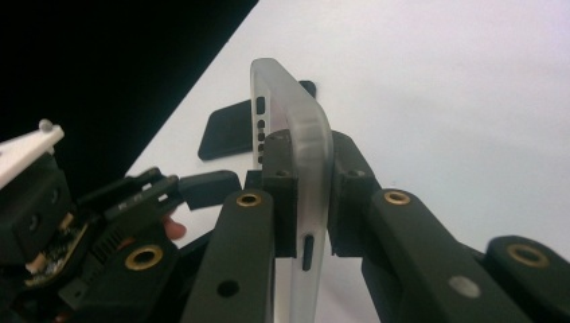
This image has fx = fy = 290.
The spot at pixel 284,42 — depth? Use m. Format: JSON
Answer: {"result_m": 0.417}
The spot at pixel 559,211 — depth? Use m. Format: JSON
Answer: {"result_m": 0.162}
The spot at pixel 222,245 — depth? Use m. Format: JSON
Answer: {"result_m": 0.060}
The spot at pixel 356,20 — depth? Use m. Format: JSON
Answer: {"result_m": 0.348}
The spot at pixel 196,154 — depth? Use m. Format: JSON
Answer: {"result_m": 0.407}
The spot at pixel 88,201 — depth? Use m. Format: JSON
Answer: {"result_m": 0.178}
